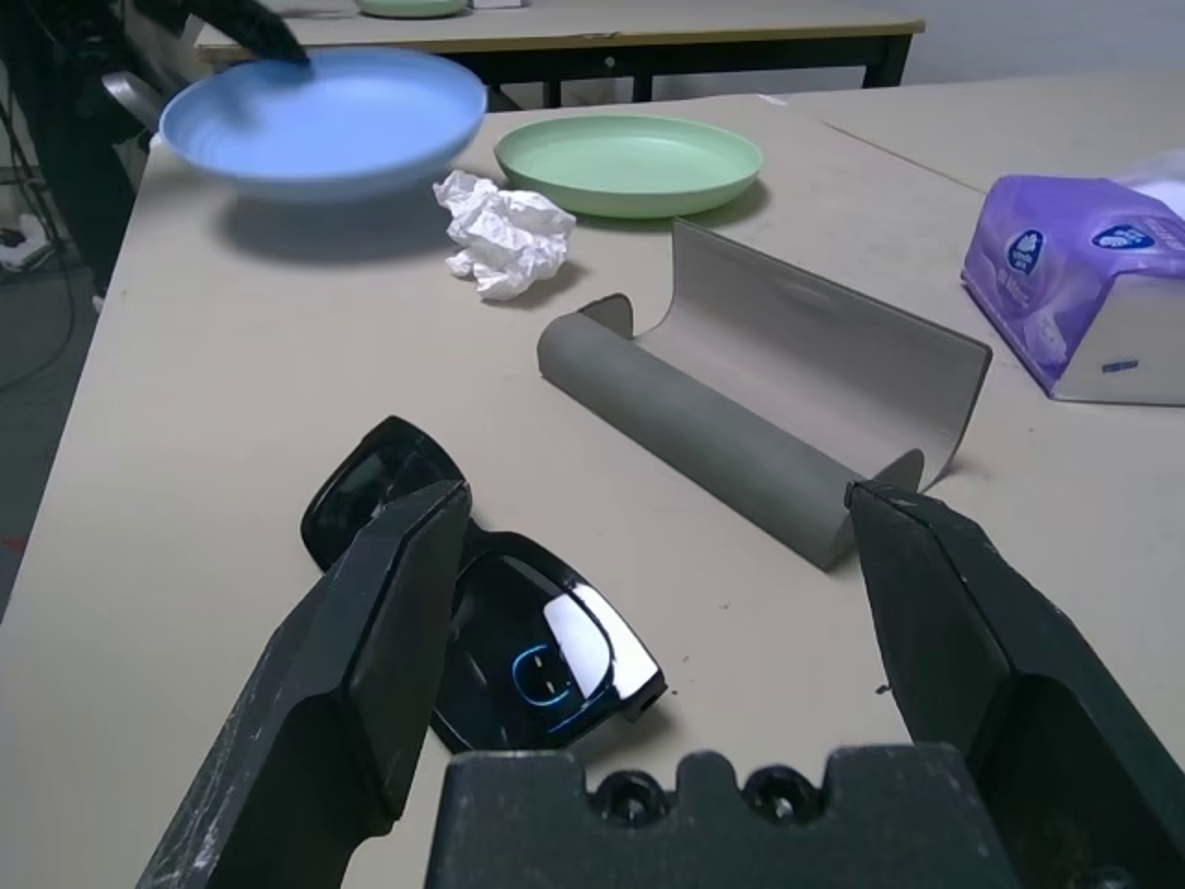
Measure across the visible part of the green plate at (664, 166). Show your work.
Real size ≈ 18.2 cm
Opposite edges: (502, 166), (760, 166)
Size in pixels = 760 − 502 = 258 px
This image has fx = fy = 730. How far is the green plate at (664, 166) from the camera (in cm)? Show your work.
Distance = focal length × real size / size in pixels = 730 × 18.2 / 258 = 51.5 cm
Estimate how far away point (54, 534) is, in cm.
22.9
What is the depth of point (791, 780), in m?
0.062
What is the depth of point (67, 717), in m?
0.180
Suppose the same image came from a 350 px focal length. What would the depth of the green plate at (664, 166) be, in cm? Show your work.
Distance = focal length × real size / size in pixels = 350 × 18.2 / 258 = 24.7 cm
